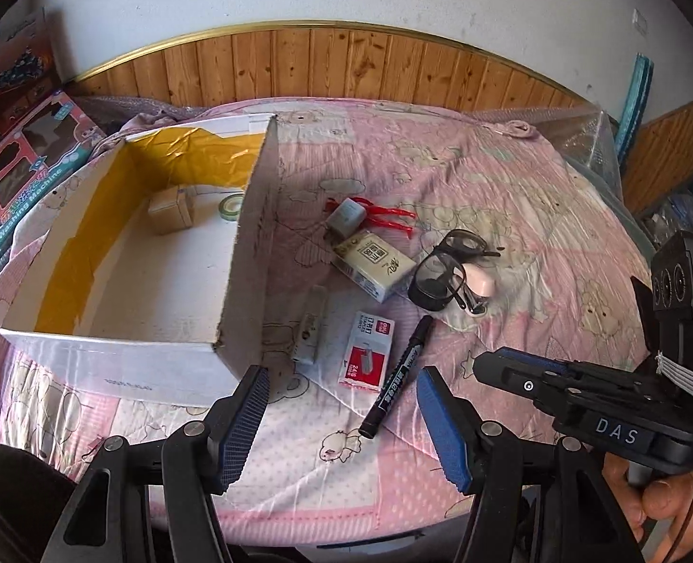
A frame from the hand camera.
Seen from the camera, the flat pale packet at pixel (312, 327) lies at a depth of 27 cm.
Between the cream carton at pixel (374, 265) and the grey charger at pixel (347, 217), the one lying at greater depth is the grey charger.
The cream carton at pixel (374, 265) and the spot at (142, 427) sit about 28 cm from each other.
Comparing how far the spot at (302, 216) and the pink quilt at pixel (510, 172) are from the camera, the farther is the pink quilt at pixel (510, 172).
